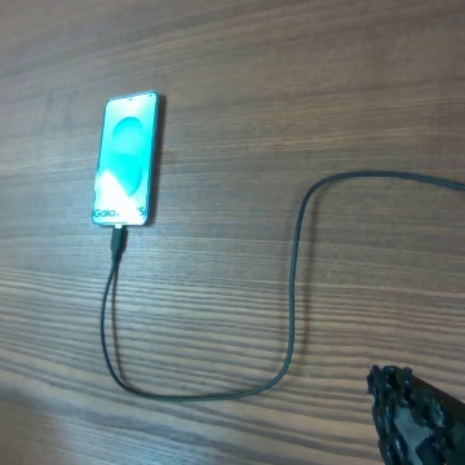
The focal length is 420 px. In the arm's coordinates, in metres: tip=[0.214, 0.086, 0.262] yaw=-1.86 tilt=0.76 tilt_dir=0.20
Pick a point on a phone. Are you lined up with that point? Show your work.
Phone: at (129, 123)
Spot straight below the gripper: (312, 344)
Offset right in the image ≈ -0.174 m
Offset up in the image ≈ 0.229 m
Image right, in the arm's axes = (cos(yaw), sin(yaw)) = (cos(-1.86), sin(-1.86)) = (-0.285, -0.958)
Image up, in the arm's axes = (-sin(yaw), cos(yaw)) = (0.958, -0.285)
Move = offset right · image right + offset up · image up = -0.174 · (-0.285, -0.958) + 0.229 · (0.958, -0.285) = (0.269, 0.101) m
New position = tip + move = (0.214, 0.086) + (0.269, 0.101) = (0.483, 0.187) m
Length of the move = √(0.269² + 0.101²) = 0.287 m
Lined up (within 0.02 m)? 0.287 ≥ 0.02, so no
